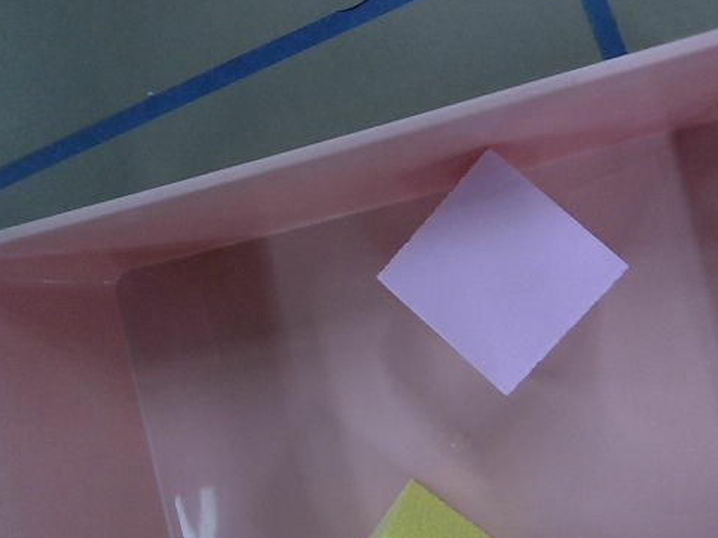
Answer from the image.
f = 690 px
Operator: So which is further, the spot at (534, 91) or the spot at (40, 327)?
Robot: spot at (40, 327)
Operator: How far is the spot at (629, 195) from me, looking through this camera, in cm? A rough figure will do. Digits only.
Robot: 28
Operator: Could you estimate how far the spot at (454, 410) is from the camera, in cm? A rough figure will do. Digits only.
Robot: 30
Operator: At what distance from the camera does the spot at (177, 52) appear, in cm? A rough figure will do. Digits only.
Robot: 34
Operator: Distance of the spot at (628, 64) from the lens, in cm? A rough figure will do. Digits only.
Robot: 19
